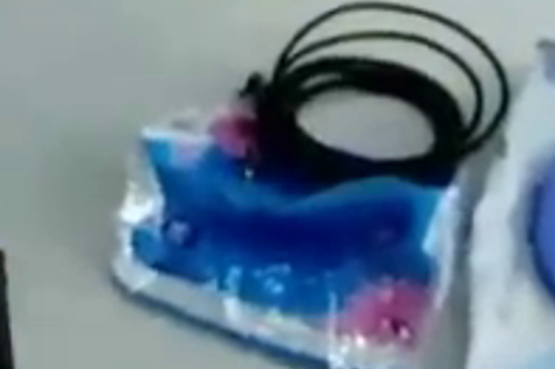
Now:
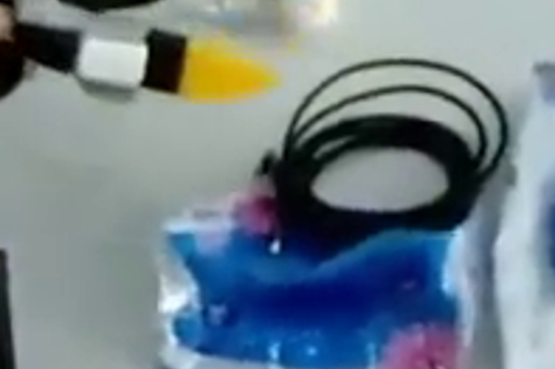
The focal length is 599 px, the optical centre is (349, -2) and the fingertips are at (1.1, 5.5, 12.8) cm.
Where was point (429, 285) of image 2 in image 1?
[409, 240]
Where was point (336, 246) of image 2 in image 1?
[315, 183]
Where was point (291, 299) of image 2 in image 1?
[261, 230]
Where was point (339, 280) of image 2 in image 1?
[314, 218]
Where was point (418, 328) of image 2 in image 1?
[388, 282]
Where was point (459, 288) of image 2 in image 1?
[441, 249]
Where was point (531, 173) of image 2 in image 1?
[520, 146]
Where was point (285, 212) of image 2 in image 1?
[265, 139]
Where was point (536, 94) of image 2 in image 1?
[537, 69]
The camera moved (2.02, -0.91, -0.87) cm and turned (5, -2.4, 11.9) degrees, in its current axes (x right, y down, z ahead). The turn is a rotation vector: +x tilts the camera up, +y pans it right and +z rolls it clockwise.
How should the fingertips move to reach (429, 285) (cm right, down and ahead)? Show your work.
In image 1: (409, 240)
Lens distortion: noticeable, but triangulation still works here
Corrected for the turn = (409, 240) rotated by (-5, 2.4, -11.9) degrees = (494, 283)
Parallax in x = 494 − 429 = 65 px
Pixels from centre = 494 − 349 = 145 px
Depth = (focal length × move right − pixels from centre × move ahead) ÷ parallax = (599 × 2.02 − 145 × (-0.87)) ÷ 65 = (1209.98 − (-126.15)) ÷ 65 = 1336.13 ÷ 65 = 20.6 cm
Right of the camera ≈ 3.0 cm
Down from the camera ≈ 10.9 cm
Offset = (right, down, depth) − fingertips = (3.0, 10.9, 20.6) − (1.1, 5.5, 12.8) = (1.9, 5.4, 7.8) cm
Would the fingertips close on that exact spot? no
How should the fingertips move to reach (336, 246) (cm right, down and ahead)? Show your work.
In image 1: (315, 183)
Lens distortion: noticeable, but triangulation still works here
Corrected for the turn = (315, 183) rotated by (-5, 2.4, -11.9) degrees = (385, 242)
Parallax in x = 385 − 336 = 49 px
Pixels from centre = 385 − 349 = 36 px
Depth = (focal length × move right − pixels from centre × move ahead) ÷ parallax = (599 × 2.02 − 36 × (-0.87)) ÷ 49 = (1209.98 − (-31.32)) ÷ 49 = 1241.3 ÷ 49 = 25.3 cm
Right of the camera ≈ -0.6 cm
Down from the camera ≈ 11.2 cm
Offset = (right, down, depth) − fingertips = (-0.6, 11.2, 25.3) − (1.1, 5.5, 12.8) = (-1.7, 5.7, 12.5) cm
Would the fingertips close on that exact spot? no
